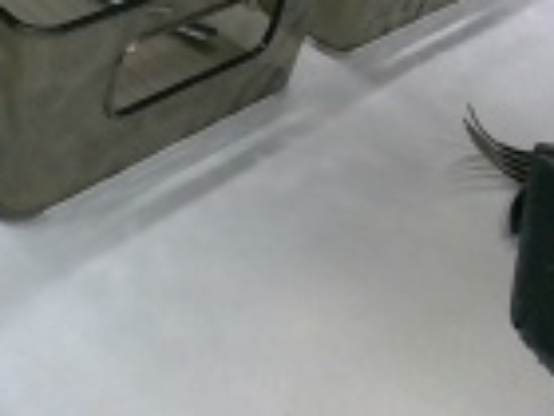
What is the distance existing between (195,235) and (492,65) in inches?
8.02

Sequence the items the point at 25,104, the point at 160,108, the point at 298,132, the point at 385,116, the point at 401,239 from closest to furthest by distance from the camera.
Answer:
the point at 25,104
the point at 160,108
the point at 401,239
the point at 298,132
the point at 385,116

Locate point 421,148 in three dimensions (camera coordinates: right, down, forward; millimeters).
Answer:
(57, -25, 363)

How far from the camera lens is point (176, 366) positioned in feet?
0.828

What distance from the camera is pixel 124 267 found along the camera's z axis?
273mm

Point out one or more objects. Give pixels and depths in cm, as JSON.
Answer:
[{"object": "fork", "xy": [508, 156], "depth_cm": 37.1}]

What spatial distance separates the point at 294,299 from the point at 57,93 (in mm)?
102

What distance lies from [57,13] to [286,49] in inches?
4.02

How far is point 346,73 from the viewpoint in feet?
1.276

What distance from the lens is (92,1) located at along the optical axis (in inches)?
14.72

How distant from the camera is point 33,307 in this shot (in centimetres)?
25.2

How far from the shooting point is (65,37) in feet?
0.749

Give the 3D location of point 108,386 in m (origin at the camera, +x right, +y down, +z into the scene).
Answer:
(-0.048, 0.050, 0.241)

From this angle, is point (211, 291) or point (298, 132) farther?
point (298, 132)

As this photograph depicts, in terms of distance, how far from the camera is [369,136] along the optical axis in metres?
0.359

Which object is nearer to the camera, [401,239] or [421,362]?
[421,362]

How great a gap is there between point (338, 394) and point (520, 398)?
59mm

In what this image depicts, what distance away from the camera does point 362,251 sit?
309mm
